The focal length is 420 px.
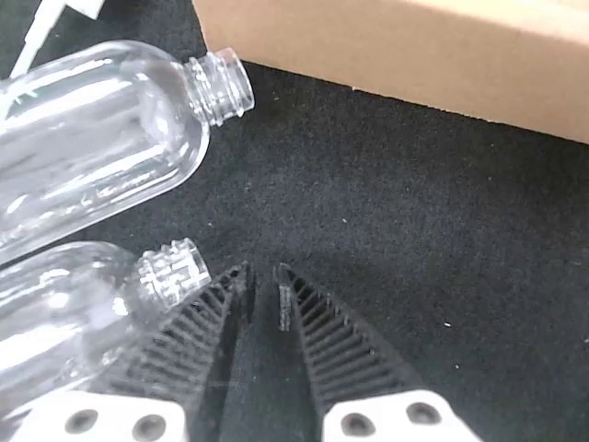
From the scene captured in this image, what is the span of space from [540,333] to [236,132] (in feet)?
0.400

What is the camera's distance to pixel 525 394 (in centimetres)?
14.0

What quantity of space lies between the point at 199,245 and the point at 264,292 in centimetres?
2.6

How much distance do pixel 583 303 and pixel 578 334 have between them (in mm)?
11

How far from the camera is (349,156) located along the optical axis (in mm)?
140

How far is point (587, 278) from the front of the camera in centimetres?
14.2

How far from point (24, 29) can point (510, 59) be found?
0.148 m

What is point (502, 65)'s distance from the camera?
0.361ft

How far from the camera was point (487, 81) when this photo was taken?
11.9cm

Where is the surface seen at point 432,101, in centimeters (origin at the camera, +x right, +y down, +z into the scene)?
(4.7, -3.8, 13.8)

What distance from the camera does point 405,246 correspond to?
14.0 centimetres

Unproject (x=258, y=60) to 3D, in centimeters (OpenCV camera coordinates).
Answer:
(-1.0, -5.1, 13.7)

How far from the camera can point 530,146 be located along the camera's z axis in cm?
14.3

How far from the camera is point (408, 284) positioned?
14.0 cm

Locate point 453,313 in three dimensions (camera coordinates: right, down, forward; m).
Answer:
(0.055, 0.033, 0.140)

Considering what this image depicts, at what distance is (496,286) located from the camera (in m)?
0.141

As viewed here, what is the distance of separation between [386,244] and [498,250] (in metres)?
0.038
